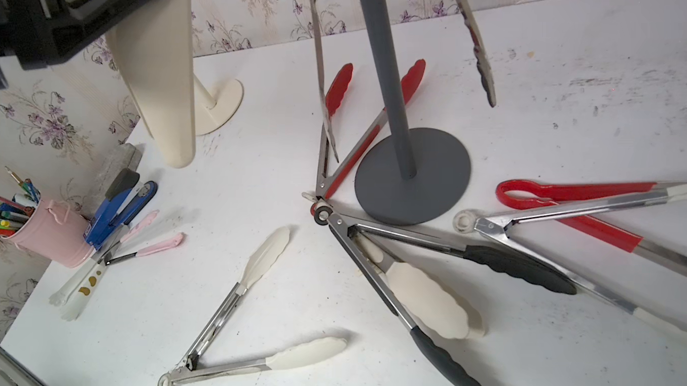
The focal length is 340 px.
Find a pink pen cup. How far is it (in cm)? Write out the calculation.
Position in the image: (51, 235)
Edge pixels: (44, 256), (66, 203)
Size in the image = √((66 - 44)² + (256 - 203)²) = 57 px
Real size ≈ 9.6 cm
Distance = focal length × real size / size in the image = 340 × 9.6 / 57 = 57.3 cm
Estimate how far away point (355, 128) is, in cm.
50.8
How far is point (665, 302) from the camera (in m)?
0.28
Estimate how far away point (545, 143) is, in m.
0.38
